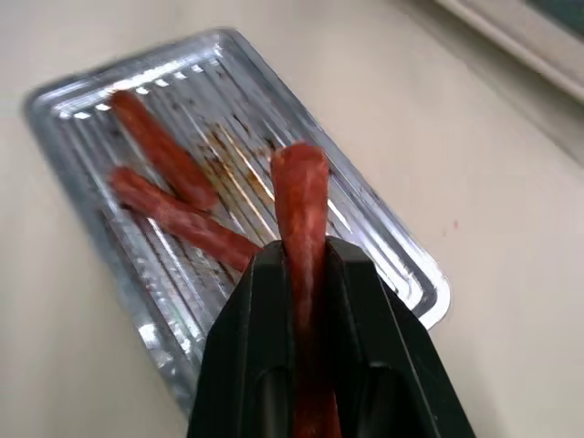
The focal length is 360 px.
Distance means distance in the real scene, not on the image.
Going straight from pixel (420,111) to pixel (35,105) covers 24 cm.
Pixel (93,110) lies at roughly 22 cm from the camera.
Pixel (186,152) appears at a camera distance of 20 cm.
